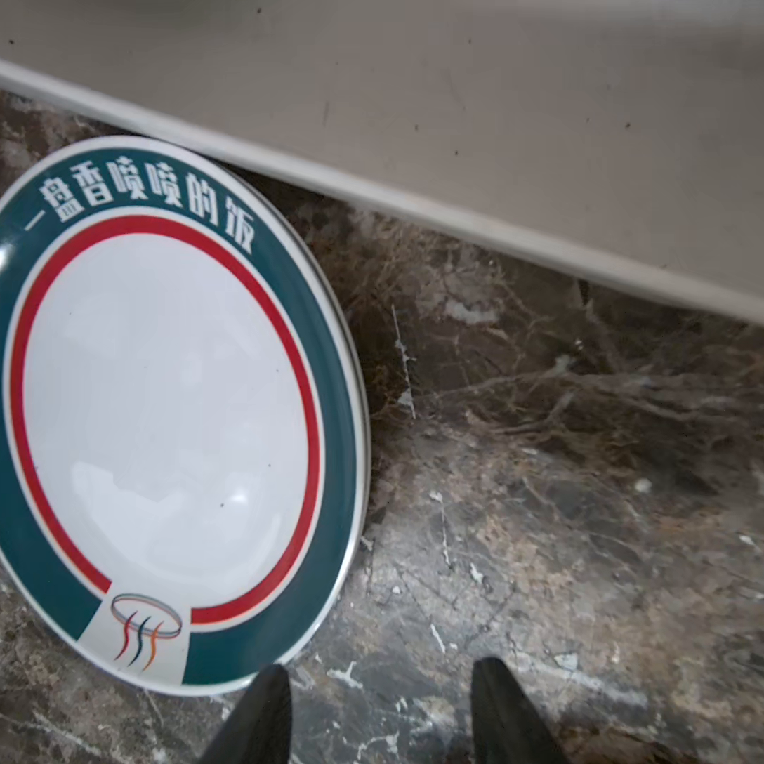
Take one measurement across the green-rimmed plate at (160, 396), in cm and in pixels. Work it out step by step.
Real size ≈ 17.7 cm
Opposite edges: (108, 138), (213, 692)
Size in the image = √((213 - 108)² + (692 - 138)²) = 564 px
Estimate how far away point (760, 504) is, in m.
0.126
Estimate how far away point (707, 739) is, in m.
0.140
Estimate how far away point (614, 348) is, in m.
0.132
